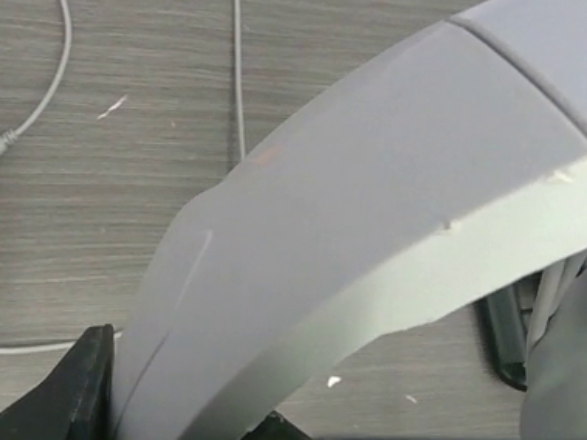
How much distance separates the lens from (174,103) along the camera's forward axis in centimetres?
44.8

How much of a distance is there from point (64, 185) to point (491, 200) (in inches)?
14.93

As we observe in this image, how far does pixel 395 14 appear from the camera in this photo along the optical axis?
0.533m

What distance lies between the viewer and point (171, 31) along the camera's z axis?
0.452 m

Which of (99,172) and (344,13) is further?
(344,13)

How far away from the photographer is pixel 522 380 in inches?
20.82

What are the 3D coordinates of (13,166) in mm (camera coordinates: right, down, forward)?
(-174, -34, 396)

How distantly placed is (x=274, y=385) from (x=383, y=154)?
28 millimetres

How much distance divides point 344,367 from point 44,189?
0.243 m

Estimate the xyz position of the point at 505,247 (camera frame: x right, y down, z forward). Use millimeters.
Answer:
(19, 3, 68)

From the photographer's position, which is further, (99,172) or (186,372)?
(99,172)

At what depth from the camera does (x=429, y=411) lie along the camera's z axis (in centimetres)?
51.3

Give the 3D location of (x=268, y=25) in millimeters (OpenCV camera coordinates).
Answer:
(-20, -136, 485)

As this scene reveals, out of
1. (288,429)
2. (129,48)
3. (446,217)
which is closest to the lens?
(446,217)

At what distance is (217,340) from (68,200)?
1.177ft

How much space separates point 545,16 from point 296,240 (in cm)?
3.5

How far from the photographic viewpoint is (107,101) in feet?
1.403

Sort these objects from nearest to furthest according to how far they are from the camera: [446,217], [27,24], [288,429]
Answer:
[446,217], [288,429], [27,24]

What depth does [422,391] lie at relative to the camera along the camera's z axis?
1.680ft

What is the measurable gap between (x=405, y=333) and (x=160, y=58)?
263 millimetres

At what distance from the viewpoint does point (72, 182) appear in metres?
0.412

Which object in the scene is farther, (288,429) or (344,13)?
(344,13)

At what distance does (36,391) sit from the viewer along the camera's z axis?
9.9cm
